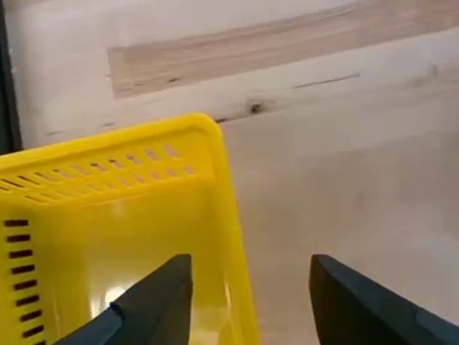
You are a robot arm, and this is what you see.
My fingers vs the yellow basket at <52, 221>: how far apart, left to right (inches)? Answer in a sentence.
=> Relative to the jaws, the side-to-side position of the yellow basket at <52, 221> is 3.5 inches left.
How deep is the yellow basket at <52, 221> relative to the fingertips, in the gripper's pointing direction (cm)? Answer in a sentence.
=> Measured along the approach axis, the fingertips are short of the yellow basket at <52, 221> by 8.1 centimetres.
